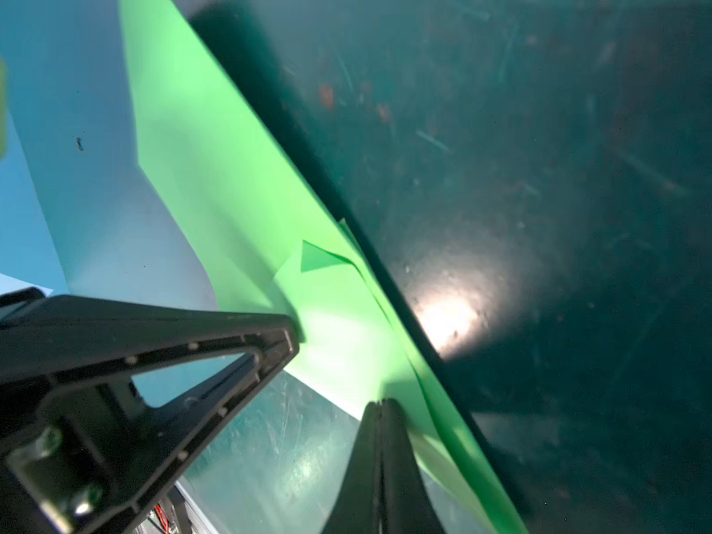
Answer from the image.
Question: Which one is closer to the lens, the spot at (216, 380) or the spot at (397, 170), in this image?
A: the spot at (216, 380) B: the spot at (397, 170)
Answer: B

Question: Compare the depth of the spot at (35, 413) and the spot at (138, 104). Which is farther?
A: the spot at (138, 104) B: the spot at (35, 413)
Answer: A

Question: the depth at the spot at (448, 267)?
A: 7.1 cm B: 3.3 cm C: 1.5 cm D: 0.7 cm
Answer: A

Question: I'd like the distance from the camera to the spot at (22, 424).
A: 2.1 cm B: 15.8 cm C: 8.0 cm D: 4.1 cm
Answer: C

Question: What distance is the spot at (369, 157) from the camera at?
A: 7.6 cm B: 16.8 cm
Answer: A

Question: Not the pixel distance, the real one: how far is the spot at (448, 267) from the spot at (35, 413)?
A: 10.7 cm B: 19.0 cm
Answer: A

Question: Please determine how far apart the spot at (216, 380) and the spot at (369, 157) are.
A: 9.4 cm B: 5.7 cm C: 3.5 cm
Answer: A

